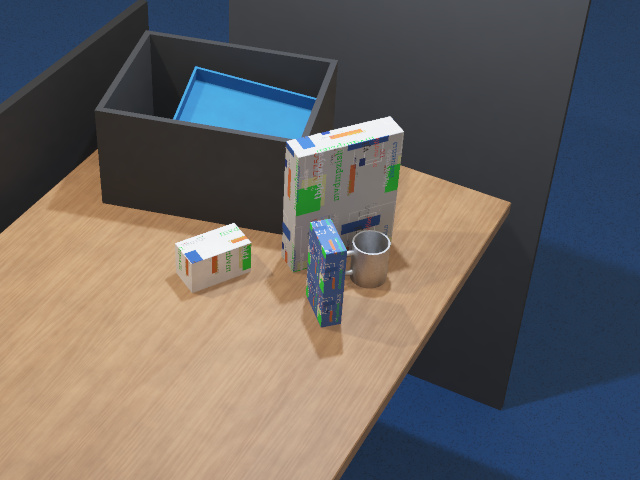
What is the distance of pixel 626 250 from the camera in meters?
3.773

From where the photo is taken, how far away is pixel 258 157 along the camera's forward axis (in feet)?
7.364

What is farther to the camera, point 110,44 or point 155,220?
point 110,44

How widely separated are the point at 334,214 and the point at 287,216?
3.38 inches

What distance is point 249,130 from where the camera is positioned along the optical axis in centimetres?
242.4

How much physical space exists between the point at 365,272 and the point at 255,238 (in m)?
0.245

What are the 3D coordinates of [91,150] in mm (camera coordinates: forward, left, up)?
(2620, 491, 192)

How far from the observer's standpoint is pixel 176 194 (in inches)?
92.25

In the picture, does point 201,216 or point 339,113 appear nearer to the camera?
point 201,216

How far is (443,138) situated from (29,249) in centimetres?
101.7

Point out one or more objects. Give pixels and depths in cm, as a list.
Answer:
- mug (369,259): 220.1 cm

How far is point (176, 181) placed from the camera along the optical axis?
232.2 centimetres

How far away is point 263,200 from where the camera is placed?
7.568 feet

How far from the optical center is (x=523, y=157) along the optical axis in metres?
2.740

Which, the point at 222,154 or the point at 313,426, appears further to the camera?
the point at 222,154

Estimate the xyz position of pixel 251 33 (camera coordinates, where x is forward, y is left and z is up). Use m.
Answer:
(2.900, 0.163, 0.491)

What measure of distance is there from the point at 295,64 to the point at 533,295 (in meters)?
1.432

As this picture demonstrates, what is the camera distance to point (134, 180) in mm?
2343
